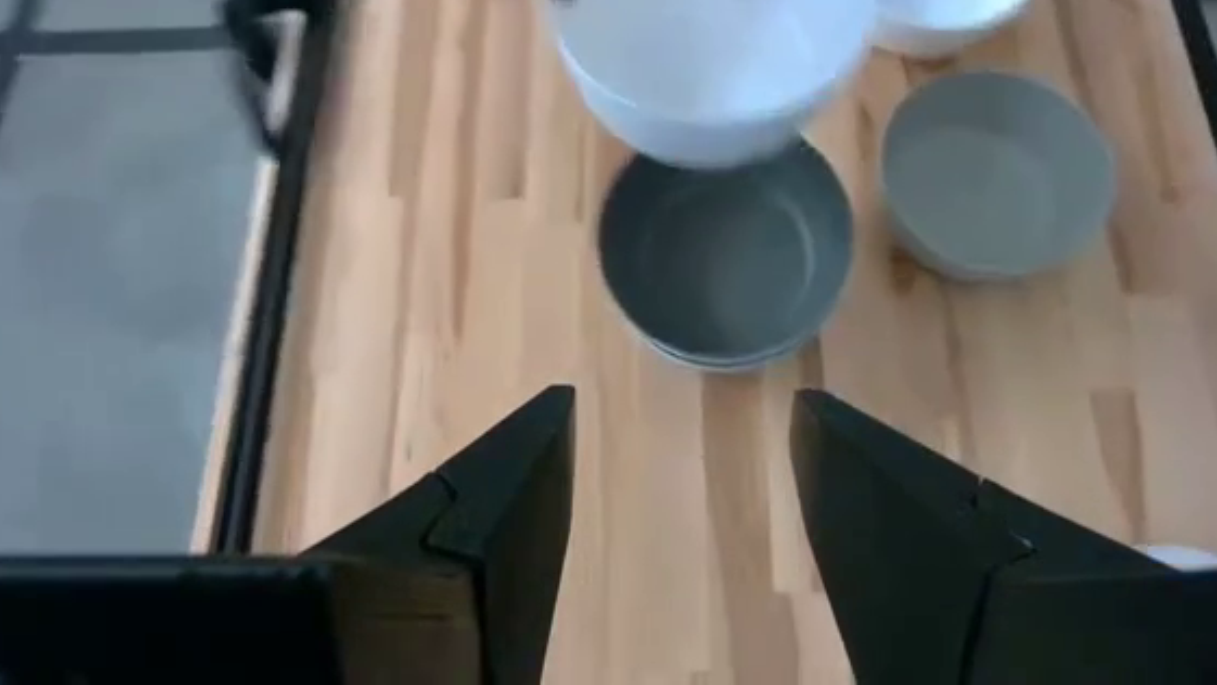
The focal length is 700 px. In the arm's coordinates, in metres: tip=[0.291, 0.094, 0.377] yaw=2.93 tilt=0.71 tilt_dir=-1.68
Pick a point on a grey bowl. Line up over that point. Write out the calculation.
Grey bowl: pixel (725, 241)
Spot straight below the gripper: (698, 529)
Gap right in the picture: about 0.026 m
Gap up in the picture: about 0.191 m
Picture right, in the arm's axes = (cos(yaw), sin(yaw)) = (cos(2.93), sin(2.93)) = (-0.978, 0.210)
Picture up, in the arm's axes = (-sin(yaw), cos(yaw)) = (-0.210, -0.978)
Move = gap right * picture right + gap up * picture up = 0.026 * (-0.978, 0.210) + 0.191 * (-0.210, -0.978) = (-0.066, -0.181) m
New position = tip + move = (0.291, 0.094) + (-0.066, -0.181) = (0.225, -0.087) m
Distance to move = sqrt((-0.066)^2 + (-0.181)^2) = 0.193 m
Lined up before the move (within 0.02 m)? 0.193 >= 0.02, so no
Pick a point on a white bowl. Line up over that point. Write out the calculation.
White bowl: pixel (716, 14)
Spot straight below the gripper: (698, 529)
Gap right in the picture: about 0.019 m
Gap up in the picture: about 0.262 m
Picture right, in the arm's axes = (cos(yaw), sin(yaw)) = (cos(2.93), sin(2.93)) = (-0.978, 0.210)
Picture up, in the arm's axes = (-sin(yaw), cos(yaw)) = (-0.210, -0.978)
Move = gap right * picture right + gap up * picture up = 0.019 * (-0.978, 0.210) + 0.262 * (-0.210, -0.978) = (-0.074, -0.252) m
New position = tip + move = (0.291, 0.094) + (-0.074, -0.252) = (0.217, -0.158) m
Distance to move = sqrt((-0.074)^2 + (-0.252)^2) = 0.263 m
Lined up before the move (within 0.02 m)? 0.263 >= 0.02, so no
